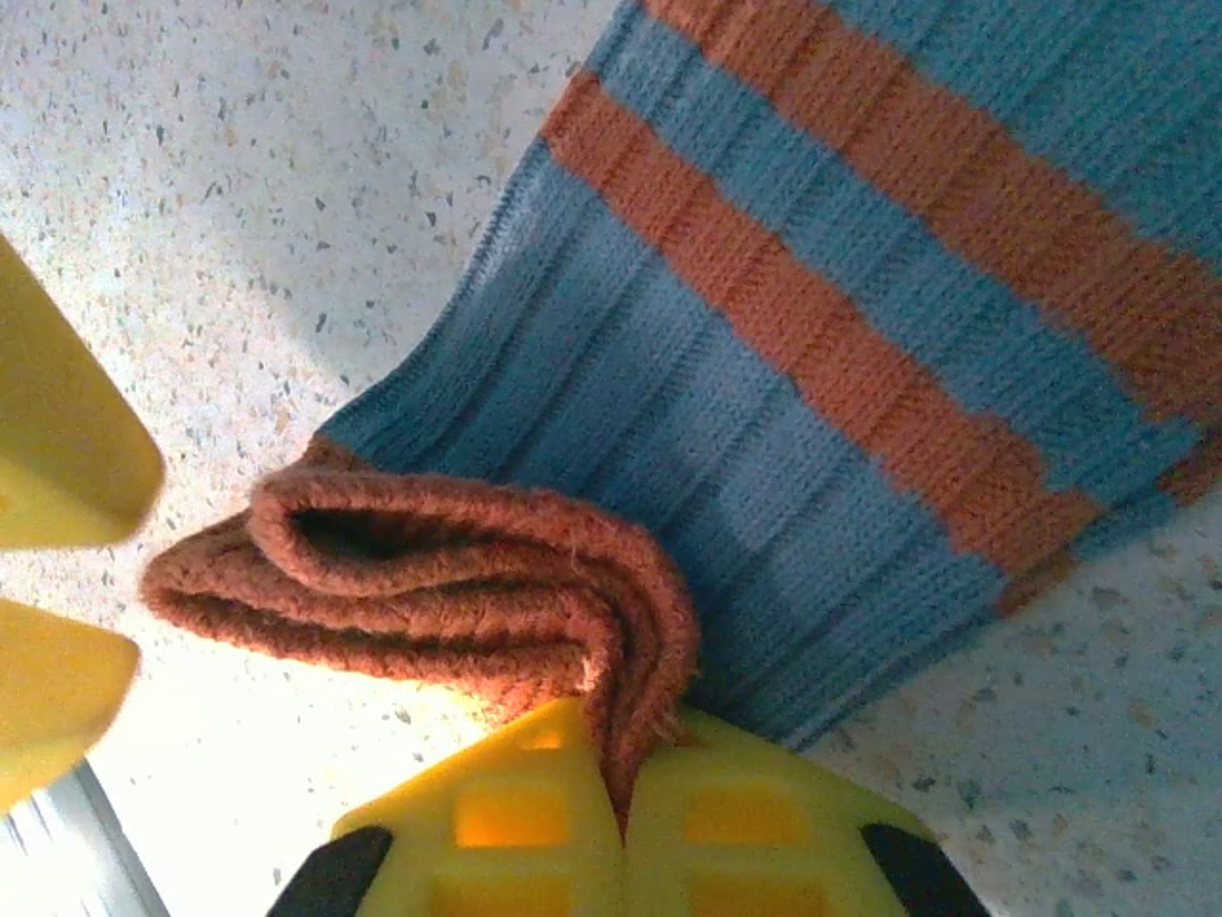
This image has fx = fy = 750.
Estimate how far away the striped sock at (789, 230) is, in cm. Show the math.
Actual span ≈ 8.1 cm
Endpoints: (573, 77), (1178, 505)
Span in pixels = √((1178 − 573)² + (505 − 77)²) = 741 px
Distance = focal length × actual span ÷ span in pixels = 750 × 8.1 ÷ 741 = 8.2 cm
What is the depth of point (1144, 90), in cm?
6.3
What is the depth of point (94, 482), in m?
0.07
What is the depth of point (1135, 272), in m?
0.07
